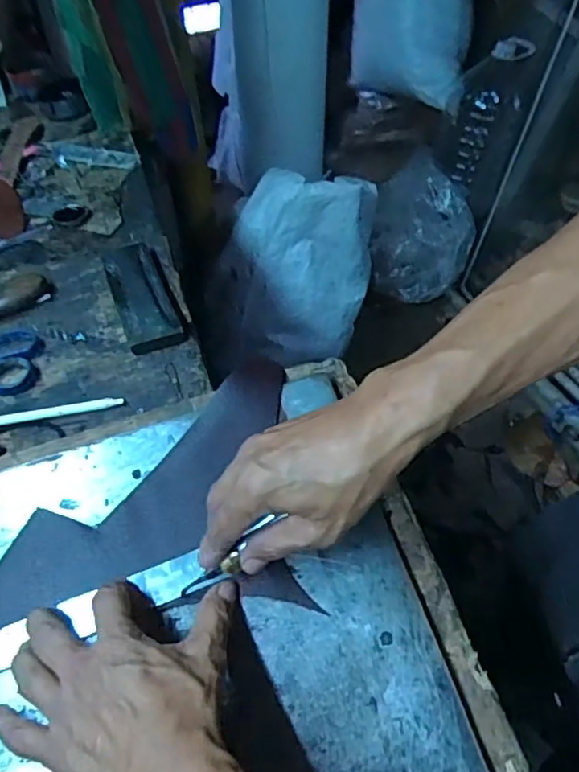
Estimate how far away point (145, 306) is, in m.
0.61
